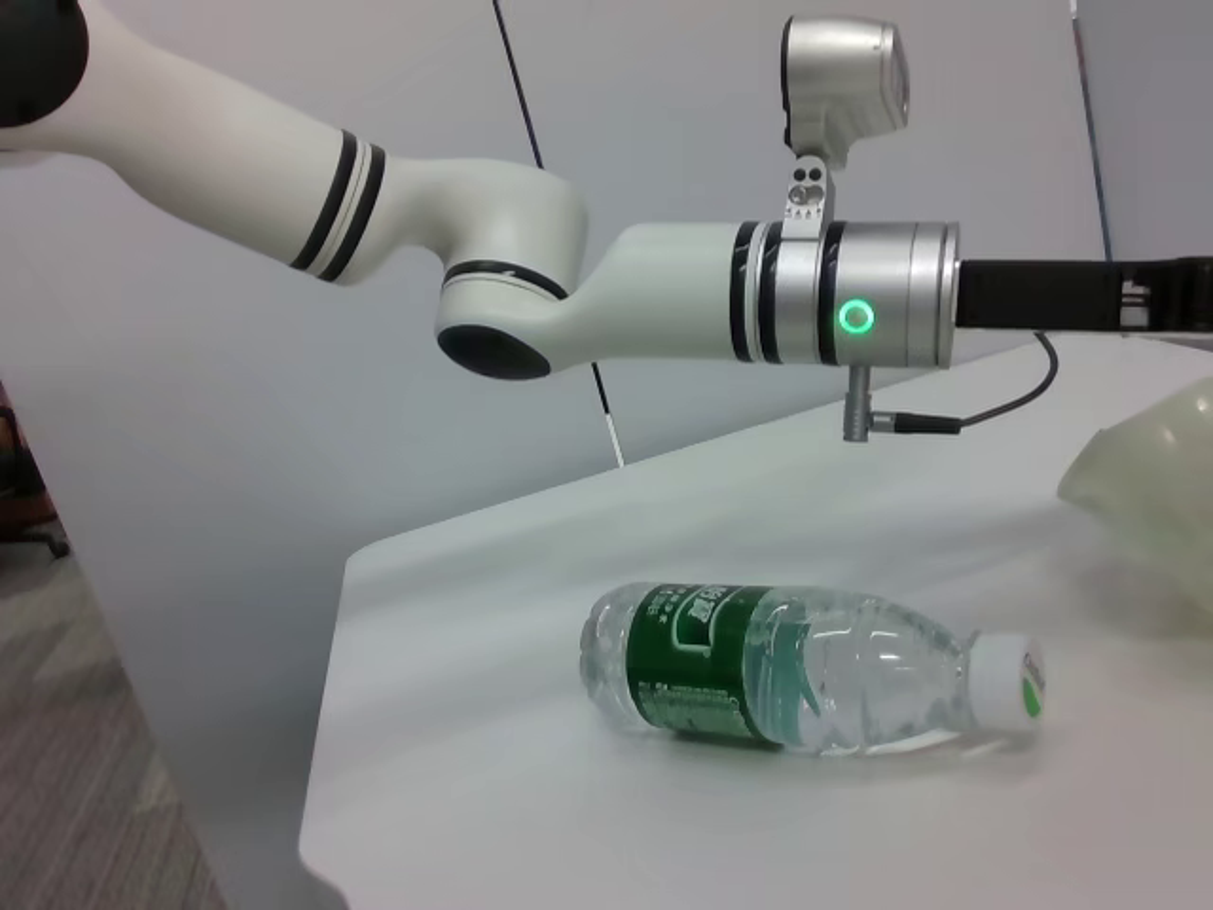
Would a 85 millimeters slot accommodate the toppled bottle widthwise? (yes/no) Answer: Yes
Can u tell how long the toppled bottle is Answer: 180 millimeters
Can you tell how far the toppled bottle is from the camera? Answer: 413 millimeters
